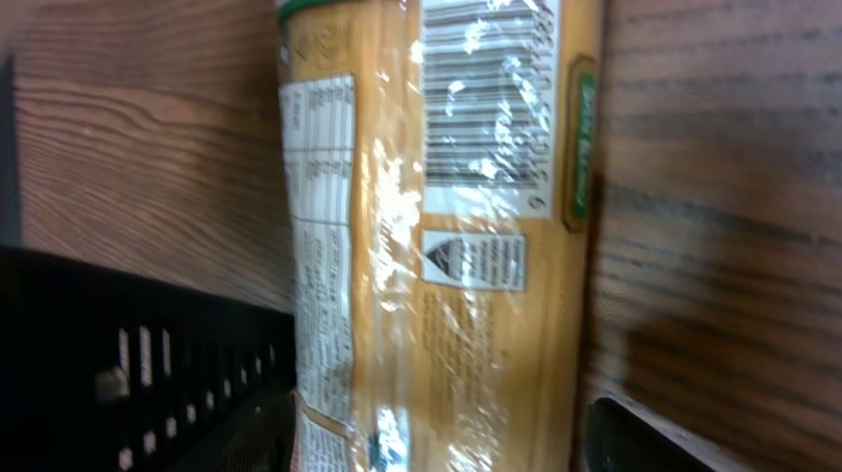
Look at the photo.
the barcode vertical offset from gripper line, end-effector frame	Up 0.067 m
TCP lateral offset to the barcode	Right 0.009 m
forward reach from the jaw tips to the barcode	0.021 m
